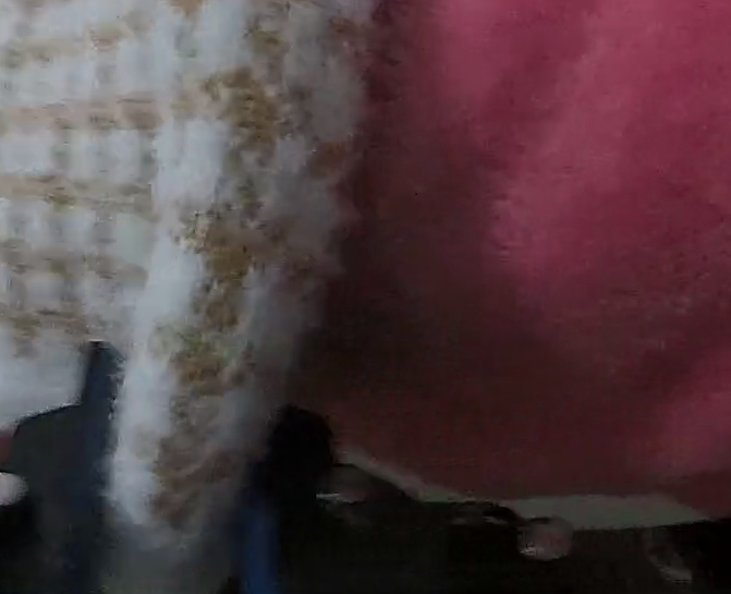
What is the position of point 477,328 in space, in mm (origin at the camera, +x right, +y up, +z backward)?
(14, -4, -83)

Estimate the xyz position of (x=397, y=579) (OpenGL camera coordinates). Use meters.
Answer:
(0.005, -0.031, -0.071)

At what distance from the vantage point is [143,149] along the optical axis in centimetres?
9.1

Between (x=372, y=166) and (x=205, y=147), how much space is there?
2.0 cm

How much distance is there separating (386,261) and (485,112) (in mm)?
23

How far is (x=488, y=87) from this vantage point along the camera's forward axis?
7.1 cm

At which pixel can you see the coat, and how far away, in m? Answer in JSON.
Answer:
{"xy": [126, 45], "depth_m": 0.092}

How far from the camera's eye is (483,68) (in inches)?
2.80

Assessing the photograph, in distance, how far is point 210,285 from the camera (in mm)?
77

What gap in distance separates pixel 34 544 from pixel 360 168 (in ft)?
0.195

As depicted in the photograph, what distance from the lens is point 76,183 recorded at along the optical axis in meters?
0.100

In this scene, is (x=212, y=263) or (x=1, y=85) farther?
(x=1, y=85)

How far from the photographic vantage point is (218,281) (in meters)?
0.077

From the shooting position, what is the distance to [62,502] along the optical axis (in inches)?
2.89

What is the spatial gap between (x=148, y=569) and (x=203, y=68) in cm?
6.6

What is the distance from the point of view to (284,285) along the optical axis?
0.262 ft

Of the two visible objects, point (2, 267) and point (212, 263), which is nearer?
point (212, 263)
